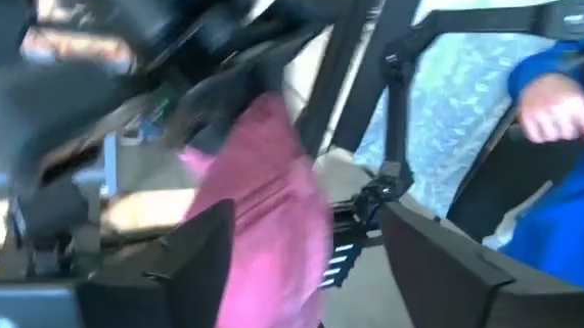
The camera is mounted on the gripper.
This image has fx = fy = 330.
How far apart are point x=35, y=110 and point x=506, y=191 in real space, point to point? 209.9 centimetres.
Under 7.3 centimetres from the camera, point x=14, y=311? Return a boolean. True
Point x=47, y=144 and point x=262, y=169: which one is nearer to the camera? Point x=47, y=144.
